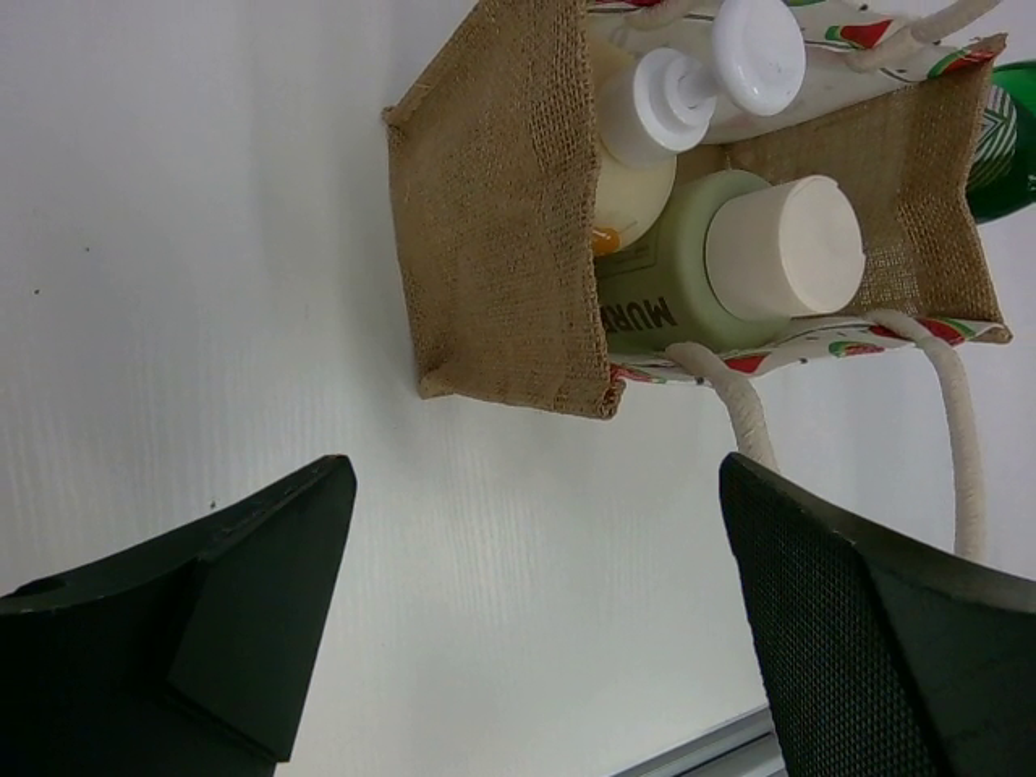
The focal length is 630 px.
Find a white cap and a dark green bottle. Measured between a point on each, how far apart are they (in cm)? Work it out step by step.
White cap: pixel (782, 243), depth ≈ 20.5 cm
Dark green bottle: pixel (1001, 185), depth ≈ 33.3 cm
Difference in the image plane ≈ 18.0 cm
Depth difference = 33.3 − 20.5 = 12.8 cm
Total distance = √(difference in the image plane² + depth difference²) = √(18.0² + 12.8²) = 22.1 cm
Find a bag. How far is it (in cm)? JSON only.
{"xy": [494, 162], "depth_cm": 21.4}
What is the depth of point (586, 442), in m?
0.36
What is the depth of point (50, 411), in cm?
24.7
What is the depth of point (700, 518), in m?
0.40
